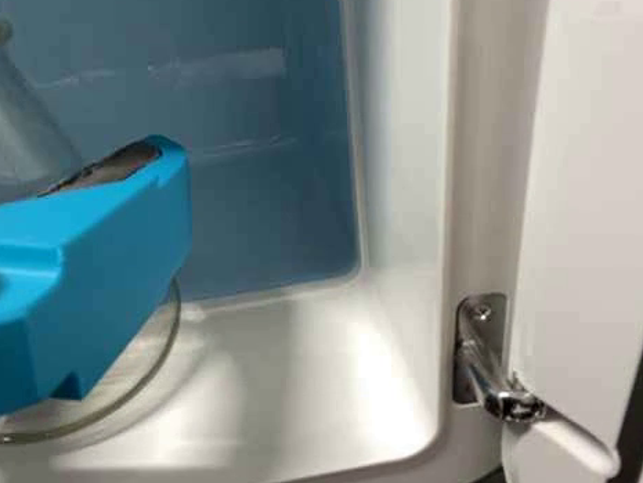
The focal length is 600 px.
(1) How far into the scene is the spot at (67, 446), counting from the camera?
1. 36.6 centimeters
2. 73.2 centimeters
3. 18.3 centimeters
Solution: 3
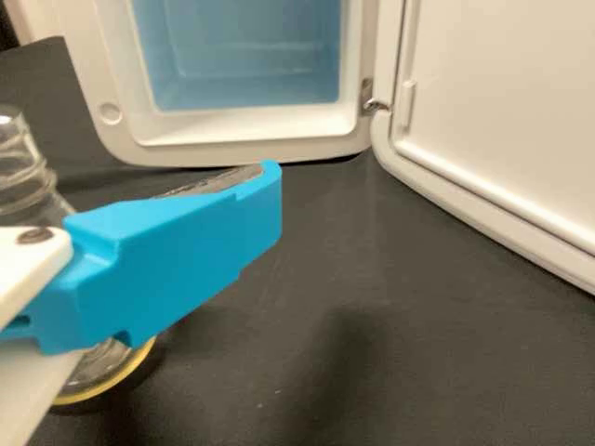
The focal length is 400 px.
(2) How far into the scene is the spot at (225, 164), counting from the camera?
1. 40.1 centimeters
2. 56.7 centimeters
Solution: 1
